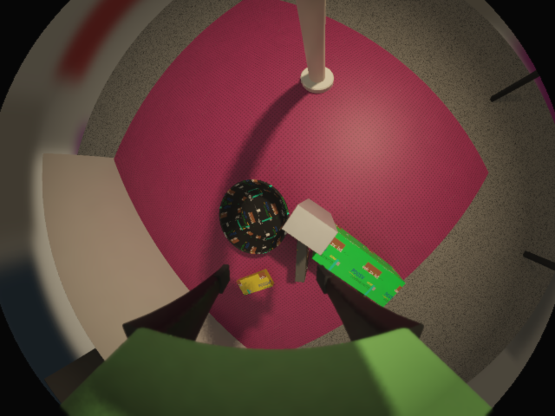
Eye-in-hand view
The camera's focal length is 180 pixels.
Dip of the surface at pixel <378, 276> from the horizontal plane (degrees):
0
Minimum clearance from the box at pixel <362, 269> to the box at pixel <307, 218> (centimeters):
1.3
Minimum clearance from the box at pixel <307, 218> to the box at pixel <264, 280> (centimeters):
18.7
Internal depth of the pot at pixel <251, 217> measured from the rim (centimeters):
7.3
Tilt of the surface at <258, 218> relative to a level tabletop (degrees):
0
